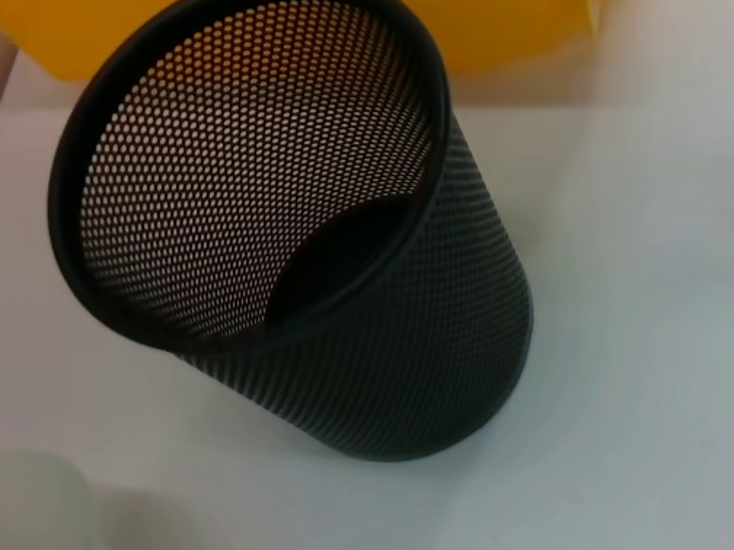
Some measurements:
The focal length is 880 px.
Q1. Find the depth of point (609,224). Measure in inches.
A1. 9.8 in, roughly.

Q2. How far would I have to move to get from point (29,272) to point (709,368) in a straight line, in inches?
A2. Roughly 8.9 in in a straight line.

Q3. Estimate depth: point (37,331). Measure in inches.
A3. About 12.0 in from the camera.

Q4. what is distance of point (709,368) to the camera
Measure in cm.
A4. That's 22.4 cm.

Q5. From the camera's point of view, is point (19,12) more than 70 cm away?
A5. no

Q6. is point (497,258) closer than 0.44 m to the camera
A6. yes

